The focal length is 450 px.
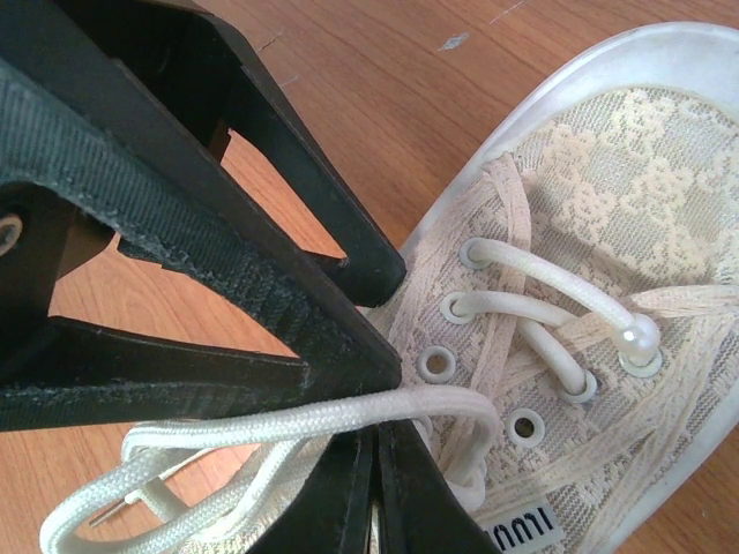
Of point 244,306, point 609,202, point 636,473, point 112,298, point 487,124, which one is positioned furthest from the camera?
point 112,298

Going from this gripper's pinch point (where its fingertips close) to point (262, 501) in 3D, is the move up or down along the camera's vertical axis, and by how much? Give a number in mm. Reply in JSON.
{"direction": "down", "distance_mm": 18}

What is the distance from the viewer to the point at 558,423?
100 millimetres

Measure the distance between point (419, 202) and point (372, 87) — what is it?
0.06 m

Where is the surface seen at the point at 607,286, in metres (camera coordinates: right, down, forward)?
(0.062, 0.003, 0.118)

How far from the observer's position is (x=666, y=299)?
9.9cm

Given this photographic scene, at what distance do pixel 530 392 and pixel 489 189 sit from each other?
5.2 cm

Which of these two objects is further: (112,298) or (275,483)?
(112,298)

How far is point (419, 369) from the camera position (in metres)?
0.10

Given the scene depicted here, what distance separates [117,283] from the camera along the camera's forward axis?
22.0 centimetres

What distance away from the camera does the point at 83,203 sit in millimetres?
55

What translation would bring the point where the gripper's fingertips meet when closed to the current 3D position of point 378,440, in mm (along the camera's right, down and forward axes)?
(0, -5, -15)

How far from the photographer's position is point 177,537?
0.10 m

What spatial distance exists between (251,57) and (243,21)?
0.543 ft

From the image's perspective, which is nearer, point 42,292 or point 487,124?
point 42,292

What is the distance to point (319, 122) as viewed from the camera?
0.677 ft

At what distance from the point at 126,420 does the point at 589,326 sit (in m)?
0.10

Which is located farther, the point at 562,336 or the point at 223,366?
the point at 562,336

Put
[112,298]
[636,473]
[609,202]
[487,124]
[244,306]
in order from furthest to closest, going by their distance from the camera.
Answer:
[112,298] > [487,124] > [609,202] > [636,473] > [244,306]

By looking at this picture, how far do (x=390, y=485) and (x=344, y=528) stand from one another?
0.036 feet

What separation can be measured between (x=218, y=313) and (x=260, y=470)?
106mm

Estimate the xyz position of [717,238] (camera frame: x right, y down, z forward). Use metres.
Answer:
(0.079, -0.009, 0.102)

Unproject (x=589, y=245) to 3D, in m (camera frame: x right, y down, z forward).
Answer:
(0.059, -0.008, 0.121)

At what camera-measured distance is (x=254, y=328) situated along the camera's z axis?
0.619 ft

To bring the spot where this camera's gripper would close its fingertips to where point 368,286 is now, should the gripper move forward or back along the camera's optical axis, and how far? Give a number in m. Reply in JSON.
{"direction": "forward", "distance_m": 0.020}

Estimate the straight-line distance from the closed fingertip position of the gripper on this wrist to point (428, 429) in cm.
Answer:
1.2

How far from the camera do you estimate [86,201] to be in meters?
0.05
